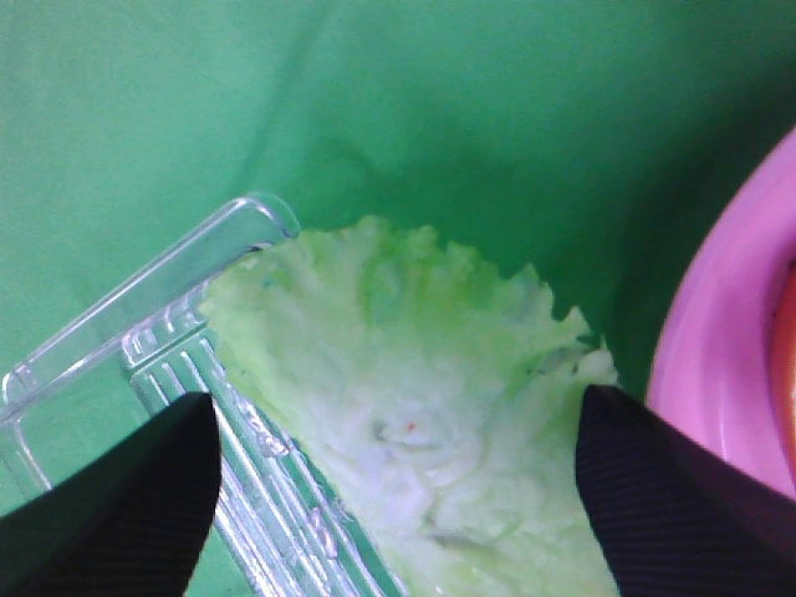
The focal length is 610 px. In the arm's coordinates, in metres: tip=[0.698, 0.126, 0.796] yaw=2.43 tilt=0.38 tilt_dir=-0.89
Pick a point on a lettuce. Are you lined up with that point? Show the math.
Lettuce: pixel (373, 323)
Going straight down, the gripper lands at: (414, 406)
Offset right in the image: about -0.010 m
Offset up in the image: about 0.018 m
Image right, in the arm's axes = (cos(yaw), sin(yaw)) = (cos(2.43), sin(2.43)) = (-0.757, 0.653)
Image up, in the arm's axes = (-sin(yaw), cos(yaw)) = (-0.653, -0.757)
Move = offset right * image right + offset up * image up = -0.010 * (-0.757, 0.653) + 0.018 * (-0.653, -0.757) = (-0.004, -0.020) m
Goal = tip + move = (0.698, 0.126) + (-0.004, -0.020) = (0.694, 0.106) m
Length of the move = sqrt((-0.004)^2 + (-0.020)^2) = 0.02040 m
Lined up (within 0.02 m)? 0.02040 >= 0.02, so no
